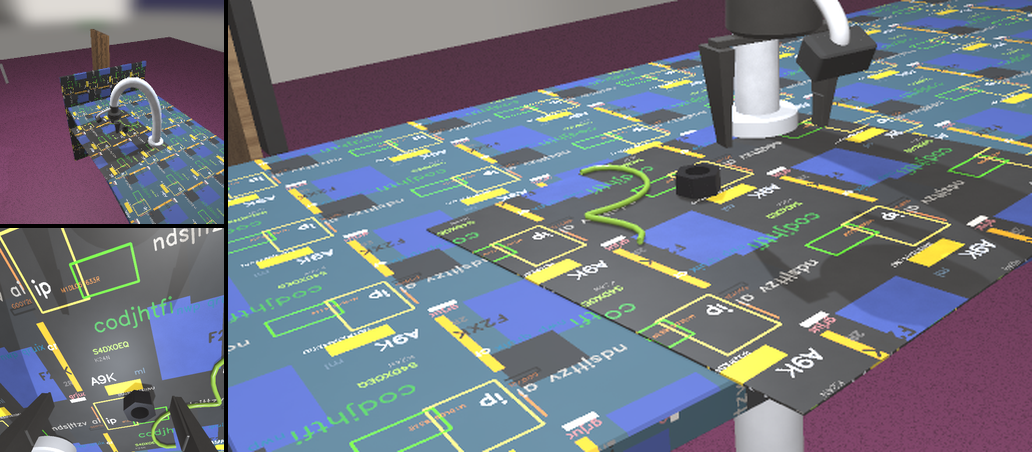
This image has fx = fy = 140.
Where along the depth axis is the surface at <0, 324>, counting from the camera? Tell me briefly. It's about 16.2 centimeters away.
Need the camera-distance difference: the nut at <138, 401> minus the surface at <216, 292>. Tell me briefly. 5.0 centimeters.
Work out how far the nut at <138, 401> is from the surface at <168, 327>. Tell me briefly. That's roughly 10.0 centimeters.
The surface at <144, 254> — depth? Tell me briefly. Estimated at 12.0 centimeters.
